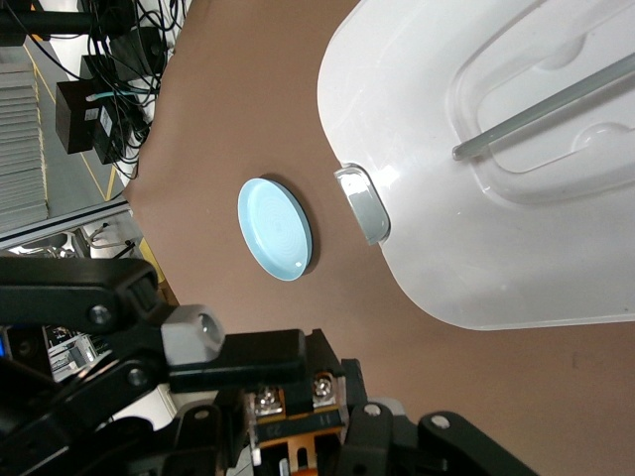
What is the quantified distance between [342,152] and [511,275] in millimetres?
146

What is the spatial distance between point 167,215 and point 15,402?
3.195ft

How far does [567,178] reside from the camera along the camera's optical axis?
0.199 metres

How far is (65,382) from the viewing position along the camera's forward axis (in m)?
0.112

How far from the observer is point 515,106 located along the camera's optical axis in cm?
20.3

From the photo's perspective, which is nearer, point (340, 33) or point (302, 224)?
point (340, 33)

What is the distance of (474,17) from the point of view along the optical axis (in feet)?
0.658

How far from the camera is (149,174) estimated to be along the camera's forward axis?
1.005 metres

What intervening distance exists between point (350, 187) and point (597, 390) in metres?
0.329

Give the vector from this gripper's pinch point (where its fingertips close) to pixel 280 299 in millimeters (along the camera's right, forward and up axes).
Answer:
(-67, 595, -60)

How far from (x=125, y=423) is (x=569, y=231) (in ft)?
0.729

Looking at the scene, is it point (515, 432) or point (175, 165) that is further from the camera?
point (175, 165)

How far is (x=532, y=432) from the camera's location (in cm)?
45.2

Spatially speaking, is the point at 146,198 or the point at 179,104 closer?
the point at 179,104

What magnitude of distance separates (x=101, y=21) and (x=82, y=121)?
28.7 cm

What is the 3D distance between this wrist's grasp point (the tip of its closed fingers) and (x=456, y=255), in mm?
150

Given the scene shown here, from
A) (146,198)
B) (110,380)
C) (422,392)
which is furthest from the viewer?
(146,198)

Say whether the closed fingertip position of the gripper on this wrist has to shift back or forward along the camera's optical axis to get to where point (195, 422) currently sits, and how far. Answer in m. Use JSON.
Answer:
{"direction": "back", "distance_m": 0.052}

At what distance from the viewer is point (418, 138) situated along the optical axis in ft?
0.812

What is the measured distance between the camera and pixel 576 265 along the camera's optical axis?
0.211m

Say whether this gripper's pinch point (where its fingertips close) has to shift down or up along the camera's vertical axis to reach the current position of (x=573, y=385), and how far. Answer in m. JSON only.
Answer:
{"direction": "down", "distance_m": 0.092}

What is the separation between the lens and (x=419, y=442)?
0.353 ft

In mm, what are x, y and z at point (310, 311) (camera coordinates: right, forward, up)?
(-18, 698, -131)

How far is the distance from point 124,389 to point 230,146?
0.628m

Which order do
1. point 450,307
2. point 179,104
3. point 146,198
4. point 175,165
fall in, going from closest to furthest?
point 450,307 < point 179,104 < point 175,165 < point 146,198

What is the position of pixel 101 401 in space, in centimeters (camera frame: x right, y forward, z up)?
(-5.9, 10.2, -4.4)

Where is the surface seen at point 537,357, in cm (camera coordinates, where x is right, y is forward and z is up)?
(23.6, 41.4, -12.8)
